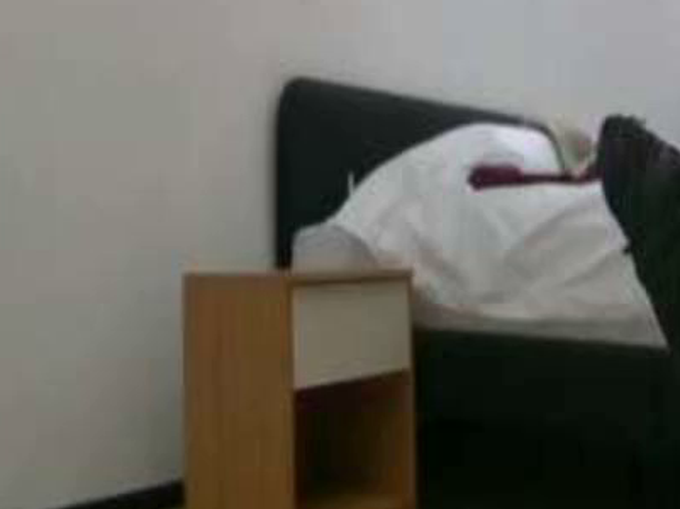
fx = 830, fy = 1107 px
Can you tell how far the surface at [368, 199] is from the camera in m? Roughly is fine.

approx. 1.9 m

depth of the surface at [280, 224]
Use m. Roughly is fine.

approx. 2.2 m

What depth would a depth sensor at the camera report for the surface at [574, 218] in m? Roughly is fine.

approx. 1.7 m

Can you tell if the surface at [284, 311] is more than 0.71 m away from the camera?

yes

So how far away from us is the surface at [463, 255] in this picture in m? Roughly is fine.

approx. 1.8 m

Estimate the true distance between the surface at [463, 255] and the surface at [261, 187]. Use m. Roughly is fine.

approx. 0.6 m

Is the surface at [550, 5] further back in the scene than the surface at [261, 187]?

yes

